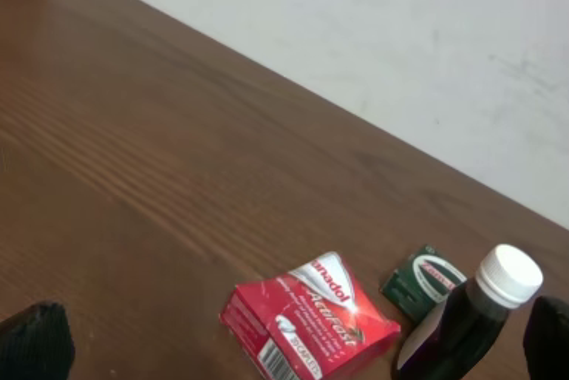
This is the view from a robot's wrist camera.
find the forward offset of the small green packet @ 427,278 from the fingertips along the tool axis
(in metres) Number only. 0.215
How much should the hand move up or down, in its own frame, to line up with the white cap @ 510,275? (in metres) 0.099 down
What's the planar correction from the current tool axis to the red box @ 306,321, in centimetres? 1.1 to the right, 13.2 down
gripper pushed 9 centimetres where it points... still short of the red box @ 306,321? Yep
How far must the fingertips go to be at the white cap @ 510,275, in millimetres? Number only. 204
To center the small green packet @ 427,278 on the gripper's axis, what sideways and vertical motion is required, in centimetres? 10.7 to the right, 17.1 down
